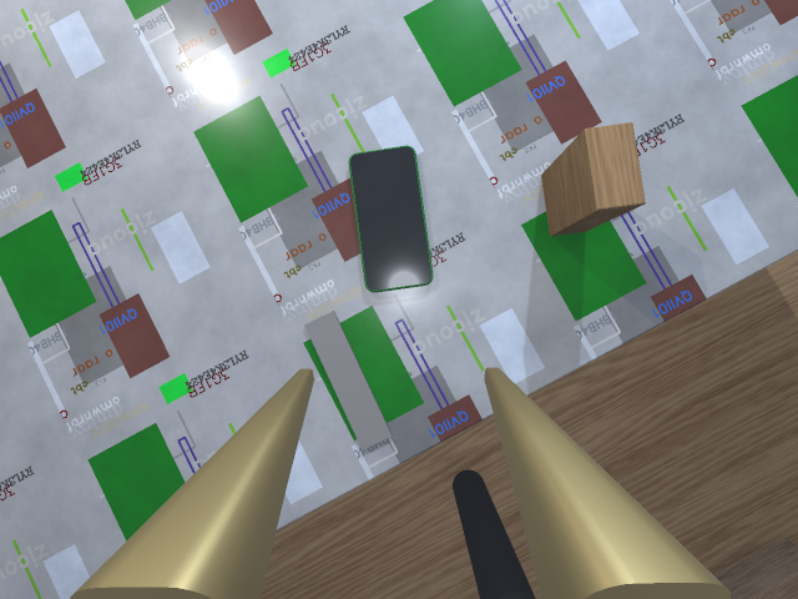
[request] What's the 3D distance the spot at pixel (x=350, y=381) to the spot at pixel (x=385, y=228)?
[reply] Around 0.161 m.
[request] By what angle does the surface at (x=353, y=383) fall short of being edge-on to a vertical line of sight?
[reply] Around 90 degrees.
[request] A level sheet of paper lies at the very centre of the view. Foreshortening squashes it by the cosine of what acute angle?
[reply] Around 3 degrees.
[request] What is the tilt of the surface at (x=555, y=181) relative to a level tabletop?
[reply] Around 90 degrees.
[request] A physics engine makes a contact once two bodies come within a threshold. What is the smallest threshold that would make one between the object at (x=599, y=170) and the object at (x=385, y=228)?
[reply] Around 0.125 m.
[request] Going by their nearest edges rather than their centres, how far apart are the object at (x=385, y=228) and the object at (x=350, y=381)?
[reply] Around 0.042 m.
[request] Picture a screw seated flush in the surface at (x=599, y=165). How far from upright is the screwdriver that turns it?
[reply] Around 1 degree.
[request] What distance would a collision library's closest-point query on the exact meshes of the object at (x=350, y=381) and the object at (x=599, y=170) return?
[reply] Around 0.236 m.
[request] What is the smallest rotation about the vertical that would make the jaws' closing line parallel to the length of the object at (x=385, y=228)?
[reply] Around 83 degrees.
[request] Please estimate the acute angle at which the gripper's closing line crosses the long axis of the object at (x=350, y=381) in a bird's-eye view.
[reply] Around 65 degrees.
